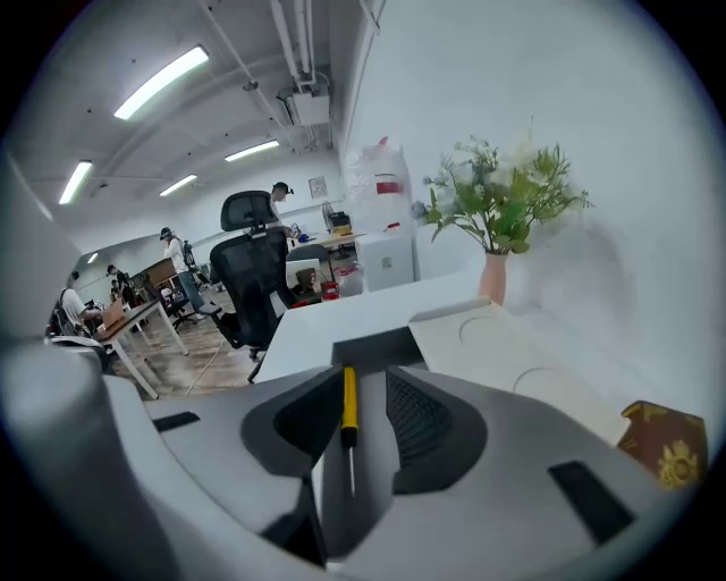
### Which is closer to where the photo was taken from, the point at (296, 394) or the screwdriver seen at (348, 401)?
the point at (296, 394)

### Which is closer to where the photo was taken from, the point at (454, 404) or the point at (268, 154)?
the point at (454, 404)

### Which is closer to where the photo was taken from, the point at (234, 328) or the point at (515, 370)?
the point at (515, 370)

